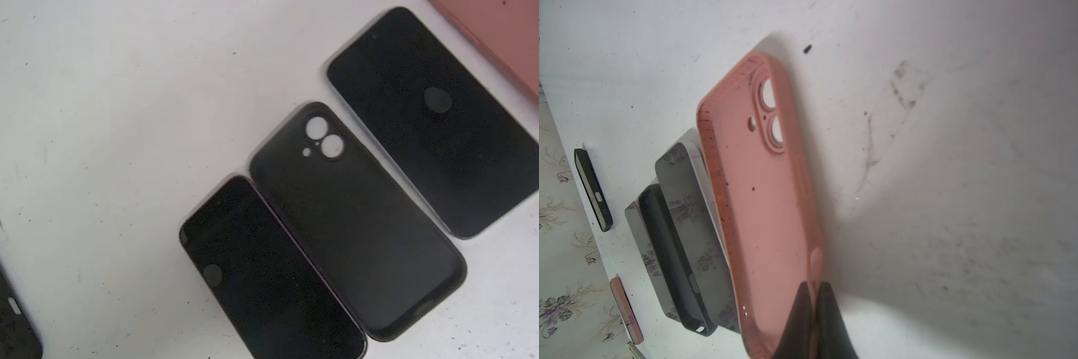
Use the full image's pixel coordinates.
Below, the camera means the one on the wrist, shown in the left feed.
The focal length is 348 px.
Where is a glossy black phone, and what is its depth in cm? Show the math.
Pixel: (441, 122)
Edge pixels: (367, 28), (512, 209)
Apparent span = √((512 − 367)² + (209 − 28)²) = 232 px
True span ≈ 14.9 cm
Distance from the camera = focal length × true span / apparent span = 348 × 14.9 / 232 = 22.3 cm
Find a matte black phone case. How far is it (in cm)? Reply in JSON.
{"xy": [359, 224], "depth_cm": 23.3}
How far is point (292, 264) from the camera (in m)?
0.244
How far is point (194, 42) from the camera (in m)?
0.304
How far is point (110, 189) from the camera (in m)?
0.307
